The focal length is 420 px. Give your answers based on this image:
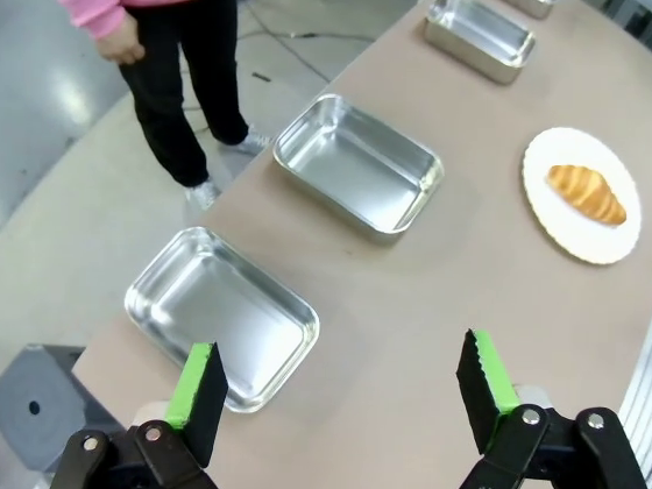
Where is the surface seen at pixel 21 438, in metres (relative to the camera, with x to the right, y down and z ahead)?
(-0.701, 0.457, 0.723)

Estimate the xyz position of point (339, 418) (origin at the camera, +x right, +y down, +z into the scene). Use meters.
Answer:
(0.015, 0.185, 0.424)

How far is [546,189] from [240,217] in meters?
0.42

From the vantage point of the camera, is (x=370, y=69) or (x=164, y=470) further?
(x=370, y=69)

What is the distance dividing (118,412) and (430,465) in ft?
1.14

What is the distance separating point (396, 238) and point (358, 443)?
22.9 centimetres

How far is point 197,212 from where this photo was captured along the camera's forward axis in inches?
55.59

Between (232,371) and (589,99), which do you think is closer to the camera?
(232,371)

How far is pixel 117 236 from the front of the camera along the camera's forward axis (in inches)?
54.91

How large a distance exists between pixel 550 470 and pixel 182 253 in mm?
416

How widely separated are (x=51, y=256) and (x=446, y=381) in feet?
4.83

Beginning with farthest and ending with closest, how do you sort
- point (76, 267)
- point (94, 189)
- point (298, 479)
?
point (94, 189) > point (76, 267) > point (298, 479)

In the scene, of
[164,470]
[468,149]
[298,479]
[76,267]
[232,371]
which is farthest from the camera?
[76,267]

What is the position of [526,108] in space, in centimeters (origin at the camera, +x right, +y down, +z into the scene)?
(32.5, -21.6, 60.5)

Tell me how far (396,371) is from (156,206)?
124.7cm

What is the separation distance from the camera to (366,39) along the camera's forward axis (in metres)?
1.78

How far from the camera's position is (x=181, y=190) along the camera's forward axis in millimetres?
1473

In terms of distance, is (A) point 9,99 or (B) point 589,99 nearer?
(B) point 589,99

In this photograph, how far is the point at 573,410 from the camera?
1.431 feet

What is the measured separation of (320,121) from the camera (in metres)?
0.54

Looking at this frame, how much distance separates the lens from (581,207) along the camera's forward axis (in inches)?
20.47

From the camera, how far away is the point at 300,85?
1660 millimetres

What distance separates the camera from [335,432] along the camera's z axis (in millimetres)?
417
